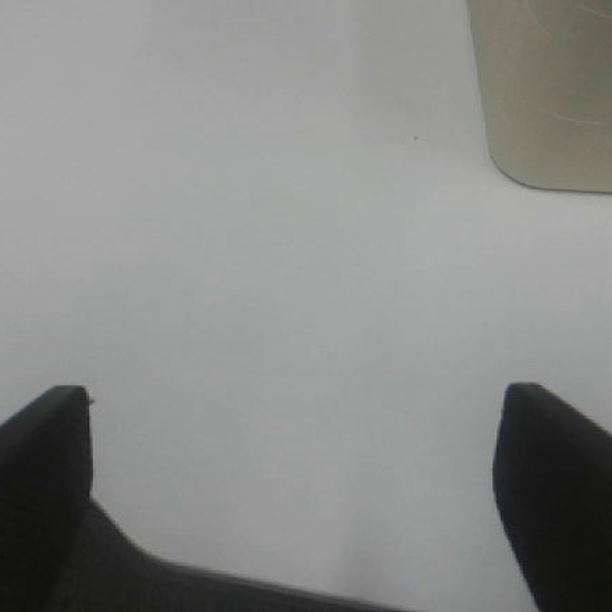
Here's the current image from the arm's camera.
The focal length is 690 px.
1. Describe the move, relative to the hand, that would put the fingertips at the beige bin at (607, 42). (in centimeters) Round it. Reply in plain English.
Looks like 14 cm to the right, 5 cm up and 22 cm forward.
